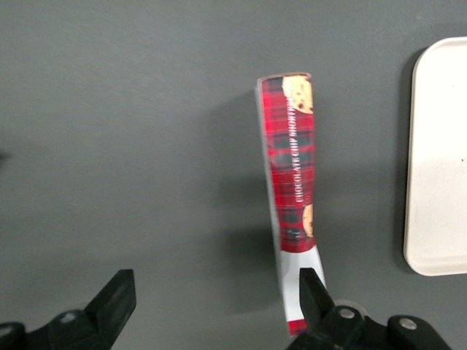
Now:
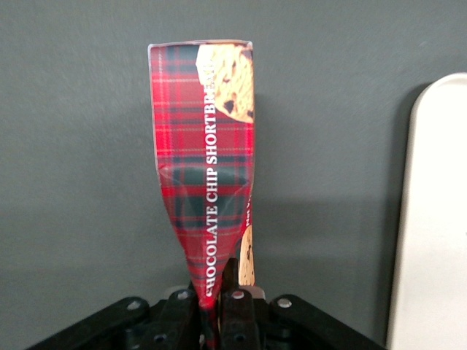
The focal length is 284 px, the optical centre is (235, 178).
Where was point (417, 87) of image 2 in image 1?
[416, 52]
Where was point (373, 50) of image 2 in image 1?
[380, 28]
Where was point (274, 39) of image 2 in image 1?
[306, 31]
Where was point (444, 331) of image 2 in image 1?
[445, 232]
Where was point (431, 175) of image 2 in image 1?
[430, 118]
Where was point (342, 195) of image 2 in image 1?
[363, 140]
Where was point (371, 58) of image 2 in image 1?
[379, 35]
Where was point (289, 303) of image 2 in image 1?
on the gripper
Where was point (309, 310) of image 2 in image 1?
on the gripper
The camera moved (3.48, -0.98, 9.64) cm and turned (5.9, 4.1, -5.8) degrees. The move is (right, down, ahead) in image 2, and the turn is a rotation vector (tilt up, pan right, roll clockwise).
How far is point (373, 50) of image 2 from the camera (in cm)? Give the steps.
Same point in image 1: (380, 28)
Lens distortion: small
Without the rotation = (380, 28) rotated by (-5.9, -4.1, 5.8) degrees = (361, 81)
Shift in y = 81 - 50 = 31 px
Pixels from centre = 81 - 178 = -97 px
Depth = (focal length * move down - pixels from centre * move ahead) / shift = (284 * (-0.98) - (-97) * 9.64) / 31 = (-278.32 - (-935.08)) / 31 = 656.76 / 31 = 21.2 cm
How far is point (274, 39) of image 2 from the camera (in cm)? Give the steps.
Same point in image 1: (306, 31)
Lens distortion: small
Without the rotation = (306, 31) rotated by (-5.9, -4.1, 5.8) degrees = (294, 75)
Shift in y = 75 - 39 = 36 px
Pixels from centre = 75 - 178 = -103 px
Depth = (focal length * move down - pixels from centre * move ahead) / shift = (284 * (-0.98) - (-103) * 9.64) / 36 = (-278.32 - (-992.92)) / 36 = 714.6 / 36 = 19.9 cm
